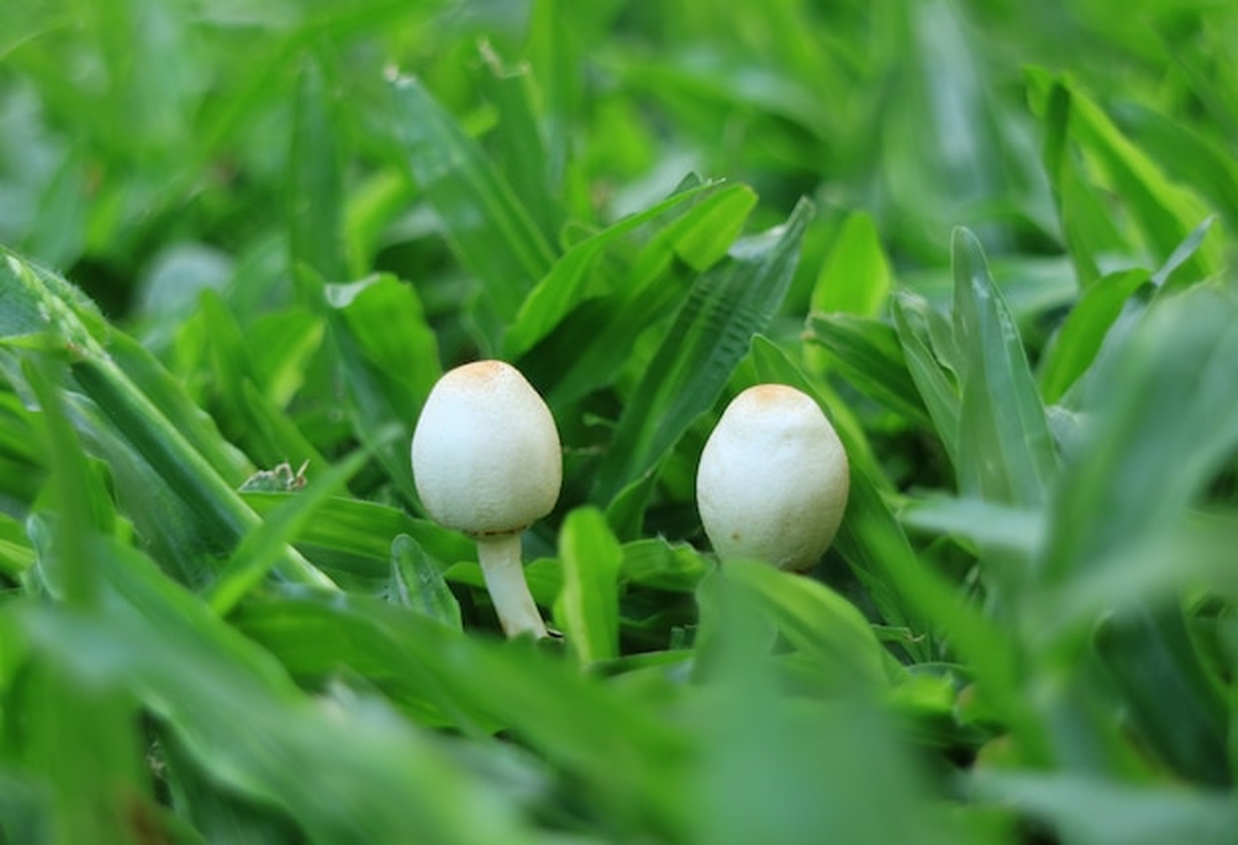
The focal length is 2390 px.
[INFO] the blade of grass near (x=703, y=353) physical width: 10 mm.
[INFO] the small white mushroom near (x=491, y=473) length: 32 mm.
[INFO] the mushroom stem near (x=509, y=584) width: 4 mm.
[INFO] width across the egg-shaped mushroom cap near (x=772, y=479): 18 mm.
[INFO] object width the small white mushroom near (x=491, y=473): 17 mm.
[INFO] nearer of the blade of grass near (x=703, y=353) and the broad green leaf near (x=495, y=695): The broad green leaf.
